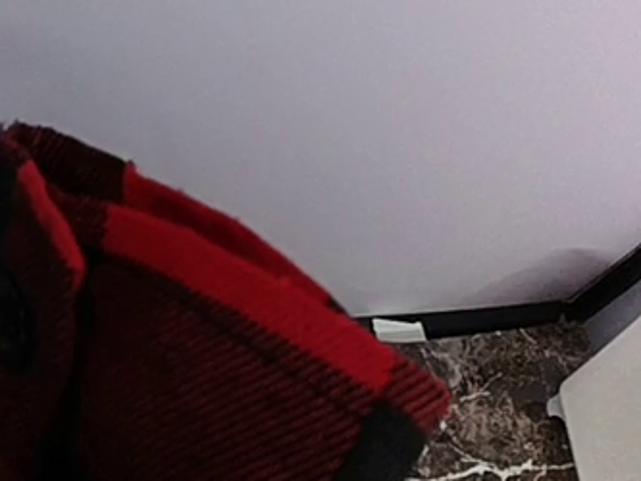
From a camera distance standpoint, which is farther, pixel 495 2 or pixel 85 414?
pixel 495 2

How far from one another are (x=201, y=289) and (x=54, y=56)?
8.71 inches

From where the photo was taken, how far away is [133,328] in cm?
6.9

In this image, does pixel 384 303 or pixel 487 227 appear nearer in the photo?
pixel 487 227

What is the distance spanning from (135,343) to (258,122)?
0.275 m

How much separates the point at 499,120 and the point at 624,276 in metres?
0.509

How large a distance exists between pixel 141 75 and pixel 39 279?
221 mm

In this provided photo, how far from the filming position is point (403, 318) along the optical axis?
64.4cm

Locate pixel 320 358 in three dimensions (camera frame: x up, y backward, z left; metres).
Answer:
(-0.011, -0.063, 0.000)

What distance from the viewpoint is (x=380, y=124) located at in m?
0.375

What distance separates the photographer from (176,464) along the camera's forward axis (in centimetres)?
6.5

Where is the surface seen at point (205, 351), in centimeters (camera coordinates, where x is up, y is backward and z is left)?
(-1.1, -6.6, 1.2)

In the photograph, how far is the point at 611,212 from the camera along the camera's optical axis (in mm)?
655

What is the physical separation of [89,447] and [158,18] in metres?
0.220

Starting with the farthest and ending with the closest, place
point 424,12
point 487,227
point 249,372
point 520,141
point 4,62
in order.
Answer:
point 487,227
point 520,141
point 424,12
point 4,62
point 249,372

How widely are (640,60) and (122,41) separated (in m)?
0.361

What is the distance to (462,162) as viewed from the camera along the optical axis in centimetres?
44.8

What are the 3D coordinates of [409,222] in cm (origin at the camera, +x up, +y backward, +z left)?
(1.3, -49.0, -6.6)

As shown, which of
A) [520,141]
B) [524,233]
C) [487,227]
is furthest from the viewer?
[524,233]

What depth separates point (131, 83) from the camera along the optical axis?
0.916ft

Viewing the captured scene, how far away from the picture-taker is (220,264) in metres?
0.068

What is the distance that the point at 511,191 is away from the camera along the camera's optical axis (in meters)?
0.512

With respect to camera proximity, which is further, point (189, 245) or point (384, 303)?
point (384, 303)
